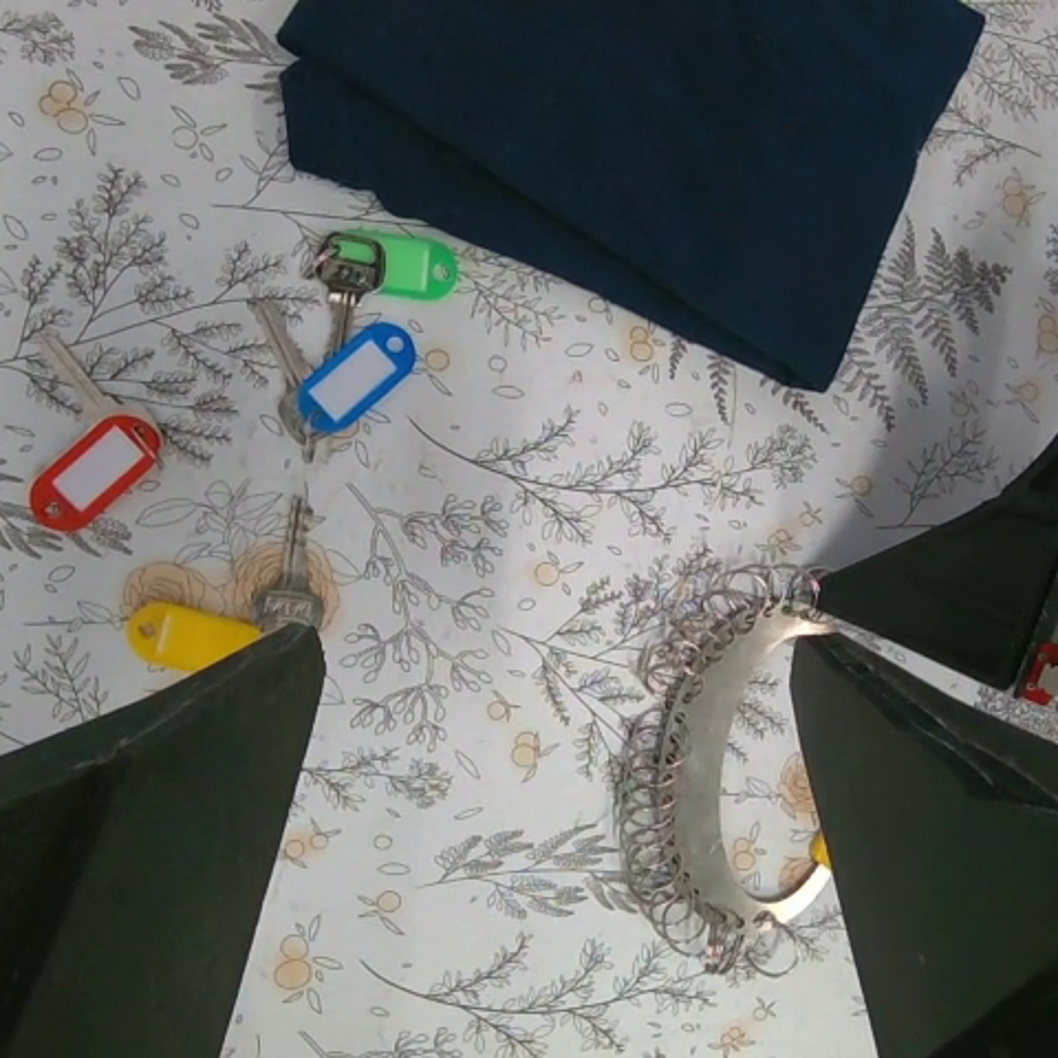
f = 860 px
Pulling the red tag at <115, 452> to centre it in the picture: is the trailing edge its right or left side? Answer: left
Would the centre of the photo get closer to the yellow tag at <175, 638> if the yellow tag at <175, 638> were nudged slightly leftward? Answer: no
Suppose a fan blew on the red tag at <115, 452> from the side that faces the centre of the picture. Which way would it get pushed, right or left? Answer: left
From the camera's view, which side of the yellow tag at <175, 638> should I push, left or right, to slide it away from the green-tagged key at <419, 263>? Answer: right
